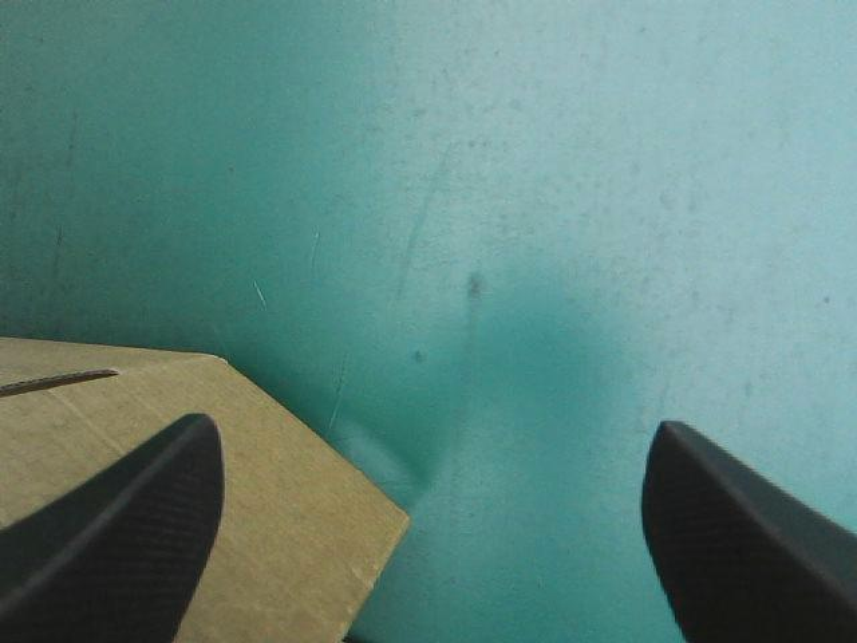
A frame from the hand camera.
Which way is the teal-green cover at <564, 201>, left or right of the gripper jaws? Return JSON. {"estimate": "right"}
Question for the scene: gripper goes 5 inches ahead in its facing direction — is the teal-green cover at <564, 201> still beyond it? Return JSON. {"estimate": true}
